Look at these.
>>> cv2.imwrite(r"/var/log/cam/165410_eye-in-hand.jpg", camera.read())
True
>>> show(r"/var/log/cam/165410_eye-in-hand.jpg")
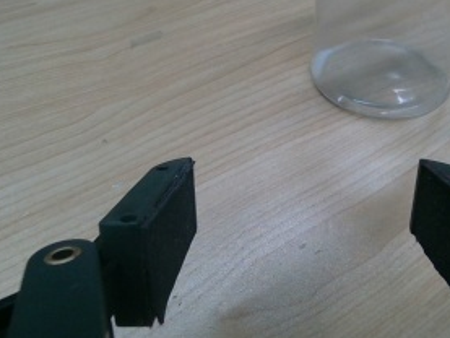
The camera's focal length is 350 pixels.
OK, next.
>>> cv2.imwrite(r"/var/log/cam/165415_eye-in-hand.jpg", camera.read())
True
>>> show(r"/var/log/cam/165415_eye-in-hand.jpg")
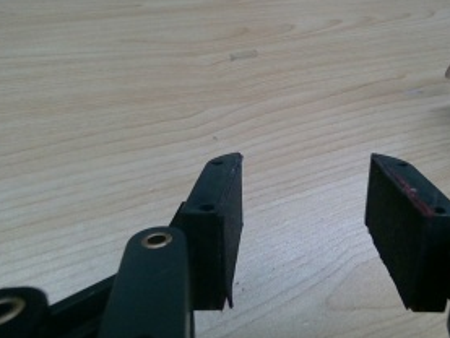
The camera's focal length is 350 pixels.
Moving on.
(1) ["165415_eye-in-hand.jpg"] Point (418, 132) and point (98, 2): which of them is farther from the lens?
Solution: Of the two, point (418, 132) and point (98, 2), the farther is point (98, 2).
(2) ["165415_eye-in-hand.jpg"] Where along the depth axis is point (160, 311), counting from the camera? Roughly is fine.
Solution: Measured from the camera, point (160, 311) is 0.05 metres away.
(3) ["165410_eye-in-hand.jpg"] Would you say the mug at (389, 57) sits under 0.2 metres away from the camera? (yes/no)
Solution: Yes.
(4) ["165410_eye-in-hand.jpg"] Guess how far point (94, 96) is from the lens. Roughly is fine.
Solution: Point (94, 96) has a depth from the camera of 0.21 metres.
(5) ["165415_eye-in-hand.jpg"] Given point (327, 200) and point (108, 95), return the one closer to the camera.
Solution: Of point (327, 200) and point (108, 95), the shallower in depth is point (327, 200).
